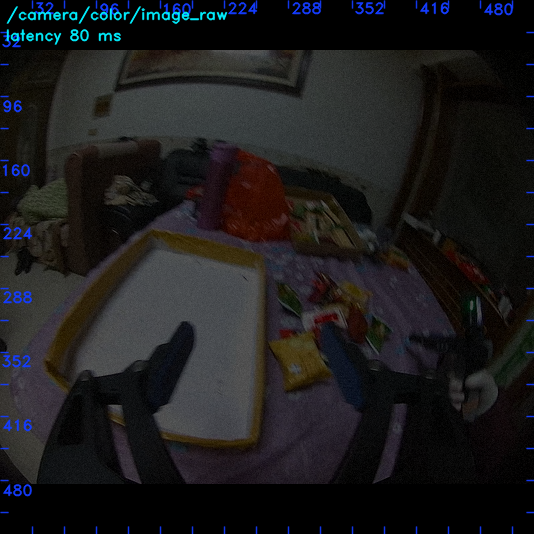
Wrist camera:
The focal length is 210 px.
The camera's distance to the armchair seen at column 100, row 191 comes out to 97.7 centimetres.
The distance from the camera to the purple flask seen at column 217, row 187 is 45.6 centimetres.
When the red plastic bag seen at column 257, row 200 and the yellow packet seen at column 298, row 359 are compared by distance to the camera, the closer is the yellow packet.
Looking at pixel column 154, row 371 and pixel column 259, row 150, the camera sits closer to pixel column 154, row 371.
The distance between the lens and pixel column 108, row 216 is 106.0 centimetres.
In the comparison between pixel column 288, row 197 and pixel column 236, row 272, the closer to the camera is pixel column 236, row 272.
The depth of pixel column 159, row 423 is 14.3 centimetres.
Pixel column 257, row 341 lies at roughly 25.3 centimetres from the camera.
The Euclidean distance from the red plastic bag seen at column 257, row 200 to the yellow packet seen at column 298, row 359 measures 38.2 centimetres.
